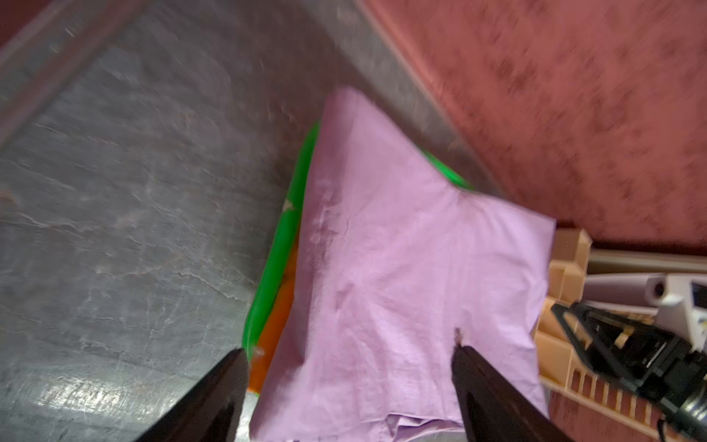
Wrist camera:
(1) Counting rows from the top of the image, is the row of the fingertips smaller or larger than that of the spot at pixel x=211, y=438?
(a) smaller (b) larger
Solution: (a)
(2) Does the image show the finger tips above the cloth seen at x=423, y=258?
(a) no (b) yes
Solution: (a)
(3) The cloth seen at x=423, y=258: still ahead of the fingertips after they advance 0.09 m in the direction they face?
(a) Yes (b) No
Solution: (a)
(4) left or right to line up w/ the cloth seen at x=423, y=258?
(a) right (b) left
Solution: (a)
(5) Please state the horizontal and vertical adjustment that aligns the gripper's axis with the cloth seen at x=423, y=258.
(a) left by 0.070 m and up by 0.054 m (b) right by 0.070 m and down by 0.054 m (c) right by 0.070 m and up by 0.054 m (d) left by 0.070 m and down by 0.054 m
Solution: (b)
